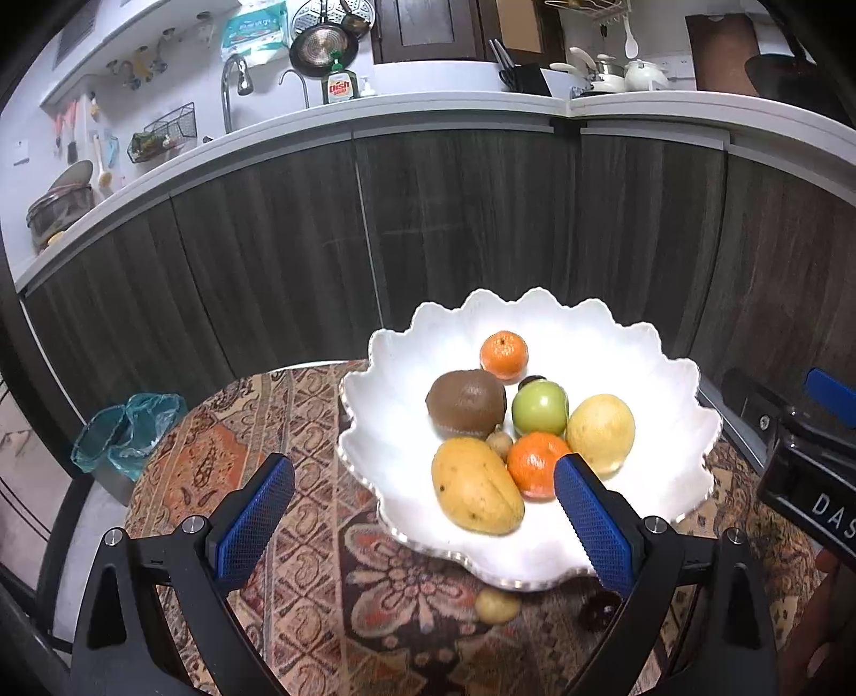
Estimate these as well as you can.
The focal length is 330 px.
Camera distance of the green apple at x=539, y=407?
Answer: 22.6 centimetres.
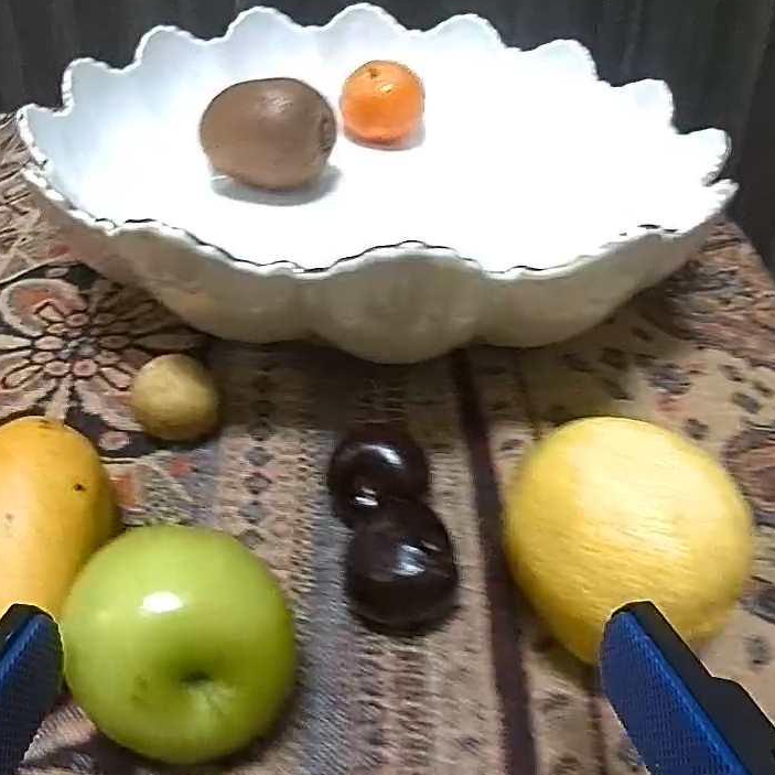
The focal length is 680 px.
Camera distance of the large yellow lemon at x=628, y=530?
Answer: 12.3 centimetres.
